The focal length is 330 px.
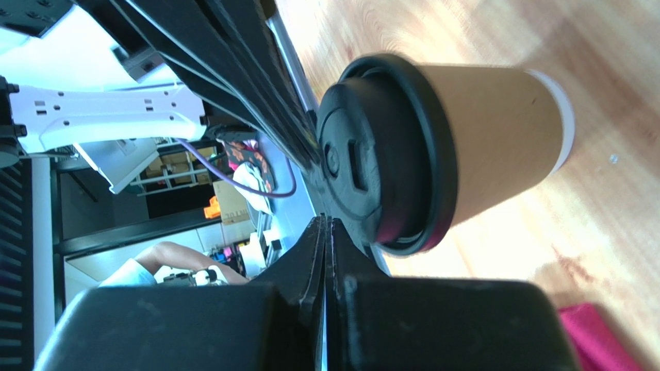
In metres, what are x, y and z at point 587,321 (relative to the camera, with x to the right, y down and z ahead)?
(0.126, 0.066, 0.158)

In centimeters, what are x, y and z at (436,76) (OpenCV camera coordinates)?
(4.2, -4.1, 12.4)

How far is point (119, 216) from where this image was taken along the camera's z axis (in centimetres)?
411.7

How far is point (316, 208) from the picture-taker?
1.767 ft

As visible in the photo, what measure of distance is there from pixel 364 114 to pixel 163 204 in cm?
459.5

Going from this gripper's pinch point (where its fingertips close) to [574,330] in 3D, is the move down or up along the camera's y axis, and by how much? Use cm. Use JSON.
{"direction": "down", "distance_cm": 5.3}

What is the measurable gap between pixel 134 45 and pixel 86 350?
0.160m

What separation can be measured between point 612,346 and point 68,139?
504 mm

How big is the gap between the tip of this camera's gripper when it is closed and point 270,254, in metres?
0.846

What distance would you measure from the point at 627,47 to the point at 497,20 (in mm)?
65

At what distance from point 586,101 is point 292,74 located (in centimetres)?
41.7

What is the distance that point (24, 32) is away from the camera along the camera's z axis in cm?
20.1

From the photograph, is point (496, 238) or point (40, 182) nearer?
point (496, 238)

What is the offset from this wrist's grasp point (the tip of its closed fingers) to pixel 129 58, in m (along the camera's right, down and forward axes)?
(-0.090, -0.075, 0.003)

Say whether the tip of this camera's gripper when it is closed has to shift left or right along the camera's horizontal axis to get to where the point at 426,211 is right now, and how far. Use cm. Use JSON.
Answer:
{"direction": "right", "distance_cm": 3.7}

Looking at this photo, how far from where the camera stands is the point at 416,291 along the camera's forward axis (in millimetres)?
33

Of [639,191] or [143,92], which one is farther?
[143,92]

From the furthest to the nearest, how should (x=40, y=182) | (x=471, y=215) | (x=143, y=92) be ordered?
(x=40, y=182) > (x=143, y=92) > (x=471, y=215)

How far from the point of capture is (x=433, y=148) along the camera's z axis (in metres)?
0.109

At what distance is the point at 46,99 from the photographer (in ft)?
1.191

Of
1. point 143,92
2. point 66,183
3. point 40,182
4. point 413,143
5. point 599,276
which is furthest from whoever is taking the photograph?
point 66,183

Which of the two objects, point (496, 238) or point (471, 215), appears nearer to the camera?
point (471, 215)

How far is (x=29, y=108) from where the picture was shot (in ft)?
1.162

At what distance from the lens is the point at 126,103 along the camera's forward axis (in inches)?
15.85

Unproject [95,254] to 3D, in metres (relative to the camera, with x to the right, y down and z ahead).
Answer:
(-2.681, 0.814, 3.828)

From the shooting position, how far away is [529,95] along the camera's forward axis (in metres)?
0.141
